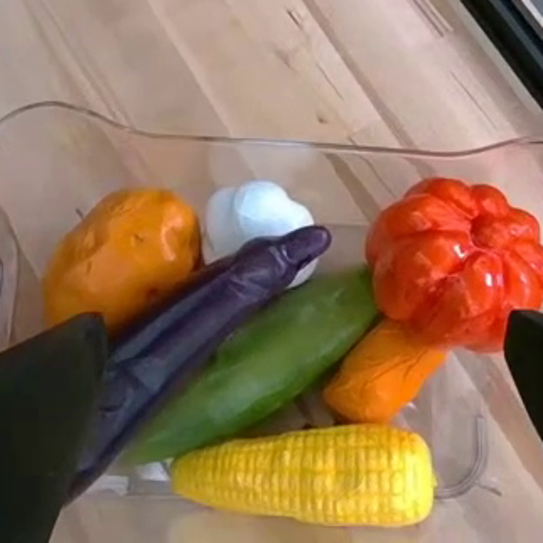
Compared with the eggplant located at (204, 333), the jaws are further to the right in the image.
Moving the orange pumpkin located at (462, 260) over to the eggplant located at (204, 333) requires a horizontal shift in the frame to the left.
